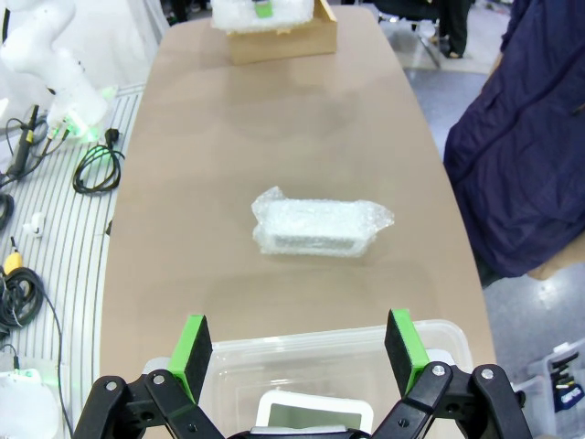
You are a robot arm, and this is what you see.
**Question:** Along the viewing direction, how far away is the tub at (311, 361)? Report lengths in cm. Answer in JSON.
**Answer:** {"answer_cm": 42.8}

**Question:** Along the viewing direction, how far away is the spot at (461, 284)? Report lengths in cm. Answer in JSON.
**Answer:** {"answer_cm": 45.9}

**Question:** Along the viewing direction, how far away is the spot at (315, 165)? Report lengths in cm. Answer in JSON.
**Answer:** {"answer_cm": 56.2}

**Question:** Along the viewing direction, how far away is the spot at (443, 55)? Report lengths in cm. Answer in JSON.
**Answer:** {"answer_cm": 210.2}

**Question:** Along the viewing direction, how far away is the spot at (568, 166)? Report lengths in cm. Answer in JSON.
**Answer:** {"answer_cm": 37.6}

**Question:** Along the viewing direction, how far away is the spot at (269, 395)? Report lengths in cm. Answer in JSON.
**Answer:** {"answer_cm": 36.2}

